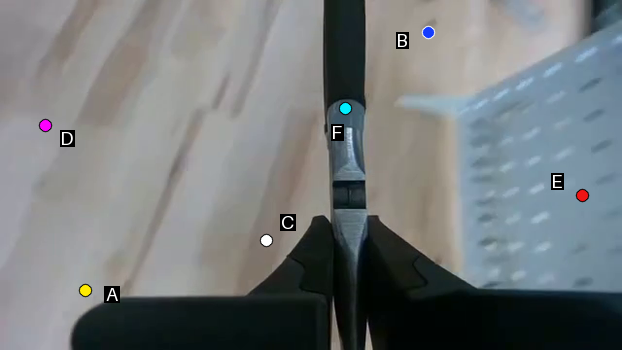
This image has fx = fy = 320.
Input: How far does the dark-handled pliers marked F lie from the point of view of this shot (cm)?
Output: 9.9 cm
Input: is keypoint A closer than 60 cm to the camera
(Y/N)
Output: Y
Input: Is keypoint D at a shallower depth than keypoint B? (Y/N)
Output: Y
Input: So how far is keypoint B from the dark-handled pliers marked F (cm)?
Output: 37.7 cm
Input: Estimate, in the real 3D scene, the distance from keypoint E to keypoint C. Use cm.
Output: 26.6 cm
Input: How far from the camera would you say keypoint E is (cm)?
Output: 24.2 cm
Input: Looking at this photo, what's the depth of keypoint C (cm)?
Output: 30.3 cm
